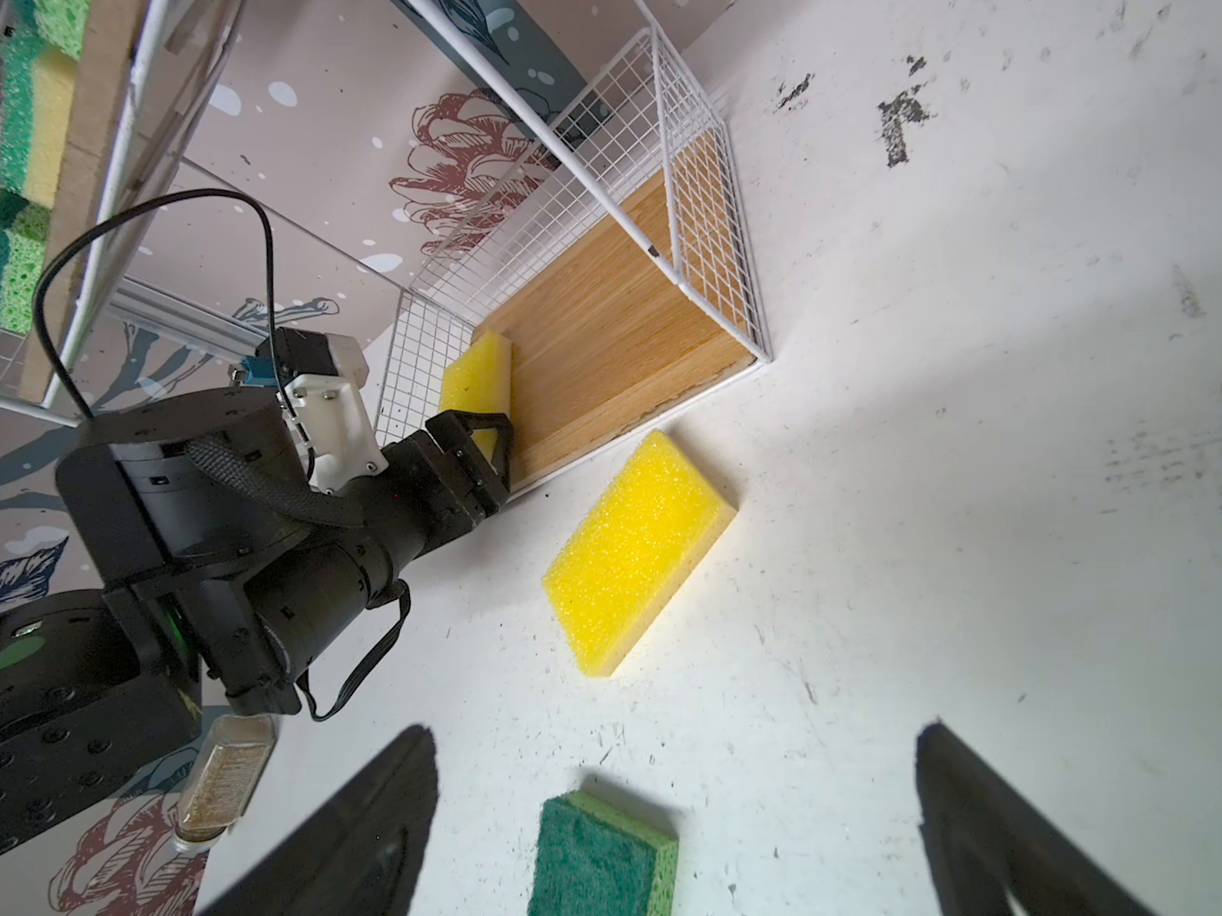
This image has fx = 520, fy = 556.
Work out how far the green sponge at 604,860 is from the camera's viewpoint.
From the lens, the green sponge at 604,860 is about 0.230 metres away.
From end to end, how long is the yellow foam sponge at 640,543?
The true length of the yellow foam sponge at 640,543, not its pixel size, is 0.114 metres.
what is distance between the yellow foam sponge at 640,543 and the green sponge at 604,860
A string stretched from the yellow foam sponge at 640,543 to the green sponge at 604,860 would measure 0.133 metres.
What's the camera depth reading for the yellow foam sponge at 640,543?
The z-distance from the camera to the yellow foam sponge at 640,543 is 0.276 metres.
